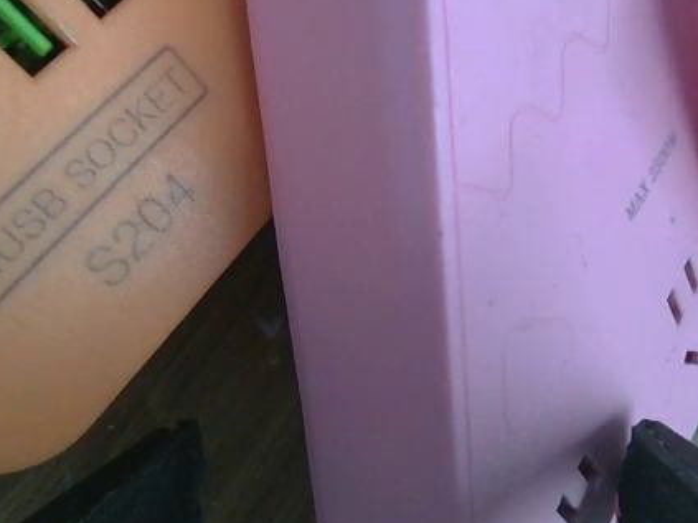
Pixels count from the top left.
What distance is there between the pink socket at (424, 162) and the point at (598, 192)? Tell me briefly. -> It's about 28 mm.
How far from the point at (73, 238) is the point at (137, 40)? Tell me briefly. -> Looks like 22 mm.
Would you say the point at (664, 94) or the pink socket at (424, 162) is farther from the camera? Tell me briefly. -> The more distant is the point at (664, 94).
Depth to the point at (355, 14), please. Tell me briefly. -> It's roughly 60 mm from the lens.
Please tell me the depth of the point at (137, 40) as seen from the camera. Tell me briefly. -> It's 71 mm away.
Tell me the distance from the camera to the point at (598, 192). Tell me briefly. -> About 76 mm from the camera.
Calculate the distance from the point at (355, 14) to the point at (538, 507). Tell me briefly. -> They're about 63 mm apart.
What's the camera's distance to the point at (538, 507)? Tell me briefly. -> It's 81 mm away.
